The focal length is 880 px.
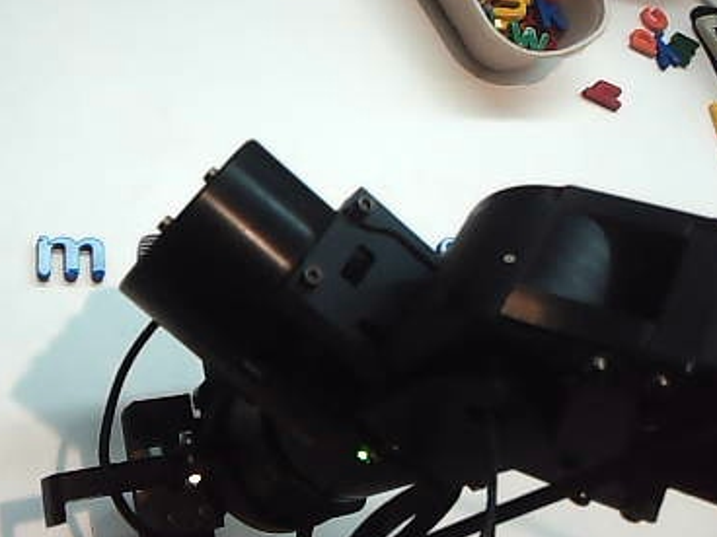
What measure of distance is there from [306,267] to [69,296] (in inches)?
9.69

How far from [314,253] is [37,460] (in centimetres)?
23.5

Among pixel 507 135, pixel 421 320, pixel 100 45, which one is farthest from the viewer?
pixel 507 135

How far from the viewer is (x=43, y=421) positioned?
41.7 centimetres

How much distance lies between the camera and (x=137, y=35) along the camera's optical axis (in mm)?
531

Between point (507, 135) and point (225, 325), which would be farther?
point (507, 135)

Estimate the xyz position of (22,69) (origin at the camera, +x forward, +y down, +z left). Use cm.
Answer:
(48.9, -11.3, 19.0)

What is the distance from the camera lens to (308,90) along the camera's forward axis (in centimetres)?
56.8

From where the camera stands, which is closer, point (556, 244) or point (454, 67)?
point (556, 244)

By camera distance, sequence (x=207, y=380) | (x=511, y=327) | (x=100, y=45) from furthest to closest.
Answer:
1. (x=100, y=45)
2. (x=207, y=380)
3. (x=511, y=327)

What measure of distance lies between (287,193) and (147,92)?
0.299m

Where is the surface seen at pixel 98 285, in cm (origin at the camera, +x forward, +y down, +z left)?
(45.5, 0.9, 13.5)

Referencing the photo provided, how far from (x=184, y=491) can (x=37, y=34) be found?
0.984 ft

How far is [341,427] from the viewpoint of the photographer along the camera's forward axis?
0.253 meters

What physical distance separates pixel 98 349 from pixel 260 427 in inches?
6.30

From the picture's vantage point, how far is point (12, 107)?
1.566ft

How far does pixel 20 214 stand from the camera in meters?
0.454

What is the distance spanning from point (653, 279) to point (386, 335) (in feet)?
0.231

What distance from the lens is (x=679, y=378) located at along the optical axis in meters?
0.199

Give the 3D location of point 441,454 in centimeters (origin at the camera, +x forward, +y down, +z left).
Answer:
(23.0, 4.8, -2.1)

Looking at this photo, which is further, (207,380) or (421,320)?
(207,380)

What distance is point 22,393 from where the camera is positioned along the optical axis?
1.371ft

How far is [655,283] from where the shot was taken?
0.211 metres
